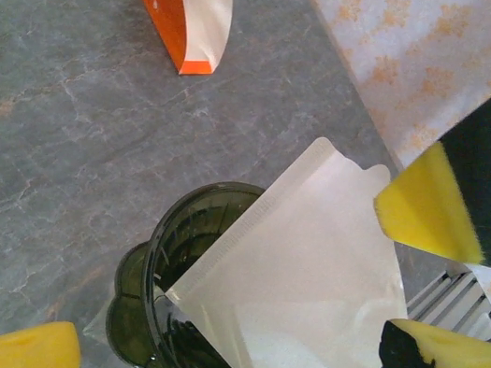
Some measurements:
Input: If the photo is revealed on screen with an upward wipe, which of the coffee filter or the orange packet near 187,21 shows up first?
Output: the coffee filter
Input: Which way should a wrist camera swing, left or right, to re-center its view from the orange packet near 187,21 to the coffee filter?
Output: right
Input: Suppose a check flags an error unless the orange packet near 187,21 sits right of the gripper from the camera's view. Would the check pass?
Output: no
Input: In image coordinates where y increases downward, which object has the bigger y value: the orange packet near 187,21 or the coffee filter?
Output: the coffee filter
